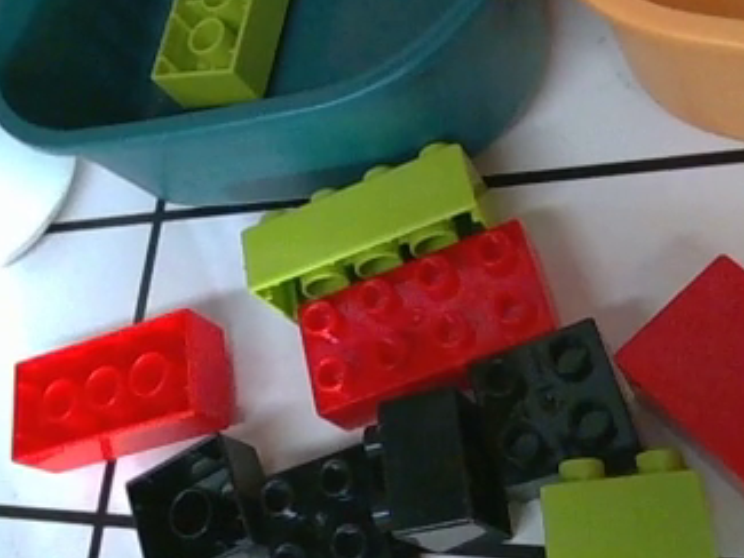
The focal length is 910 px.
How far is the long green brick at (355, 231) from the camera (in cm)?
23.3
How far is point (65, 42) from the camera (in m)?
0.286
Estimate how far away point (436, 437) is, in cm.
20.0
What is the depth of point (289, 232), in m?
0.237
